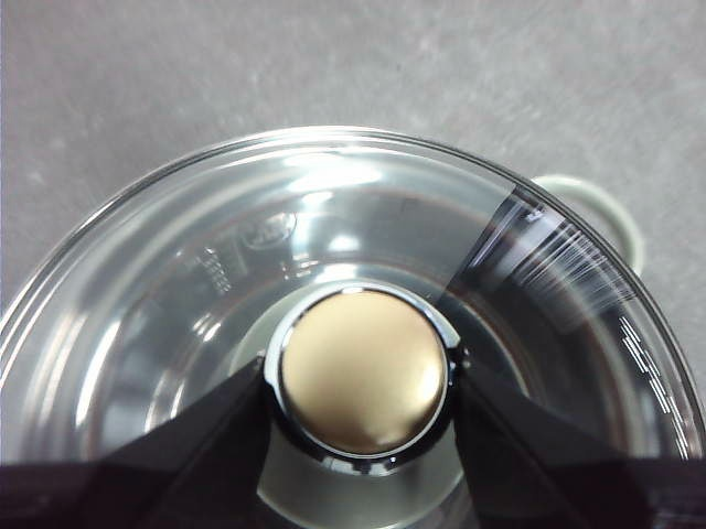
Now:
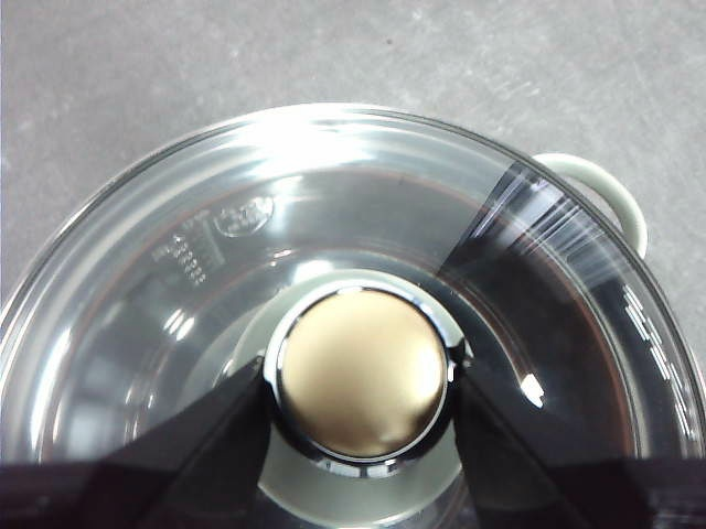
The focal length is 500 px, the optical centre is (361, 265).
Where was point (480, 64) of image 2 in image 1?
[484, 89]
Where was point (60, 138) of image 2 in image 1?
[89, 155]
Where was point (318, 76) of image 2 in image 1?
[332, 100]
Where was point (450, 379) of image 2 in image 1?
moved
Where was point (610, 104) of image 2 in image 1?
[607, 126]
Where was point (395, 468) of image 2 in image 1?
moved
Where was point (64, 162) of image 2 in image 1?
[94, 178]
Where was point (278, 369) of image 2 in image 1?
moved
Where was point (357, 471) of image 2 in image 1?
moved
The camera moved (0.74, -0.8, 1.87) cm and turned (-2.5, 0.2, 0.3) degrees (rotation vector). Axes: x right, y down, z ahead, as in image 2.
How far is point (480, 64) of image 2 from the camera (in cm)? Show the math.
In image 1: (484, 89)
Lens distortion: small
With the camera's turn undone = (484, 89) rotated by (2.5, -0.2, -0.3) degrees = (483, 64)
Parallax in x = 483 − 480 = 3 px, too small to triangulate
Depth ≈ 40.9 cm
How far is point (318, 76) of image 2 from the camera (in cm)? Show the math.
In image 1: (332, 100)
Lens distortion: small
With the camera's turn undone = (332, 100) rotated by (2.5, -0.2, -0.3) degrees = (329, 76)
Parallax in x = 329 − 318 = 11 px
Pixels from centre = 329 − 361 = -32 px
Depth = (focal length × move right − pixels from centre × move ahead) ÷ parallax = (500 × 0.74 − (-32) × 1.87) ÷ 11 = (370 − (-59.84)) ÷ 11 = 429.84 ÷ 11 = 39.1 cm
